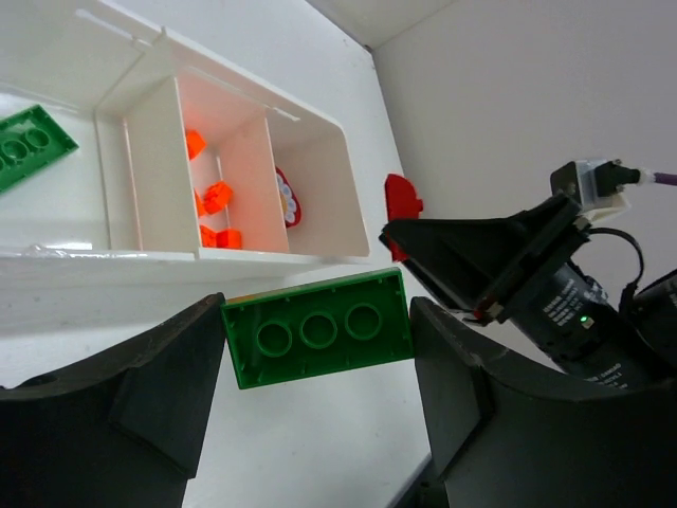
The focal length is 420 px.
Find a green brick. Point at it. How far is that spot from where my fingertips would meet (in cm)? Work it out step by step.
Where the fingertips would meet: pixel (324, 305), depth ≈ 14.9 cm
Green brick: pixel (346, 323), depth ≈ 13.8 cm
Forward = object depth - fingertip depth = 13.8 - 14.9 = -1.1 cm
Right of the fingertips ≈ 0.8 cm
Down from the fingertips ≈ 0.5 cm
Total distance = √(forward² + right² + down²) = √((-1.1)² + 0.8² + 0.5²) = 1.4 cm
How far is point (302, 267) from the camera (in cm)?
32.4
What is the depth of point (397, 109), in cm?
83.3
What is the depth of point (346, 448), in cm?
43.0
